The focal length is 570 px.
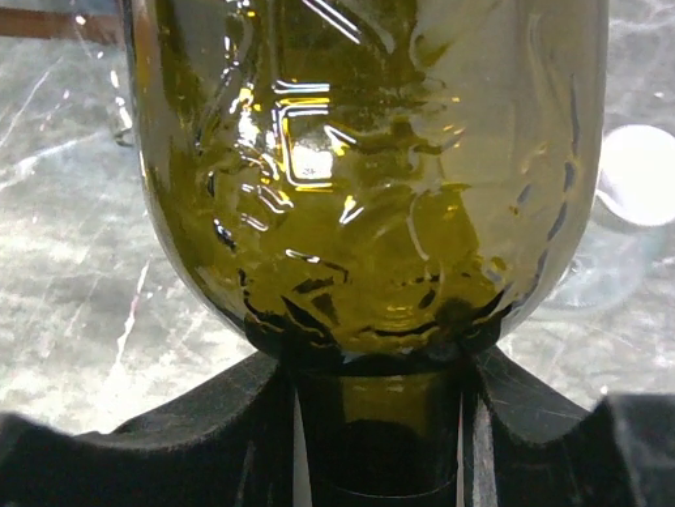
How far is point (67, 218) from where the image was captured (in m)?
0.447

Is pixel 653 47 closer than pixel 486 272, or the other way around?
pixel 486 272

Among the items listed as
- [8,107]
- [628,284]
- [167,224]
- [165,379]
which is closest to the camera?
[167,224]

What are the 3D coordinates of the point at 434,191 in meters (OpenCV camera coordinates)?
(0.015, -0.010, 0.088)

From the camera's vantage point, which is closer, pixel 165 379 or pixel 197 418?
pixel 197 418

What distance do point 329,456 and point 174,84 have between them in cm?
7.4

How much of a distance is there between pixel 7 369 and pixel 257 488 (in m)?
0.423

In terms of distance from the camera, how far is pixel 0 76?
46.9 cm

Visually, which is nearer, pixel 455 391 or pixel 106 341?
pixel 455 391

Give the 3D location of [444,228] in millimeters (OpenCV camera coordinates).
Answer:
(17, -4, 90)

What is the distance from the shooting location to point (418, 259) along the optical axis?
0.091 meters

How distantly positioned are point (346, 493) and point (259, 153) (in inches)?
2.76

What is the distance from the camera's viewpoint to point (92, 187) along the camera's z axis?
1.466 feet

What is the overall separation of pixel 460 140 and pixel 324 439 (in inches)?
2.50

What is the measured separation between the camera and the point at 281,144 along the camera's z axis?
8.8cm

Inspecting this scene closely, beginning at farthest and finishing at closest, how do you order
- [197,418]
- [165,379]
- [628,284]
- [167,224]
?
[165,379], [628,284], [167,224], [197,418]

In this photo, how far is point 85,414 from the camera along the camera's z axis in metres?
0.428

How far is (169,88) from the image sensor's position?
0.303 ft

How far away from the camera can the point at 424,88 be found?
0.275 feet

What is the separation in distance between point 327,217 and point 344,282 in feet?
0.037

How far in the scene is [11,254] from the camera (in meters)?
0.450

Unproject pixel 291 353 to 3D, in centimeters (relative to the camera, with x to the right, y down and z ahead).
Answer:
(-0.8, 1.8, 10.2)
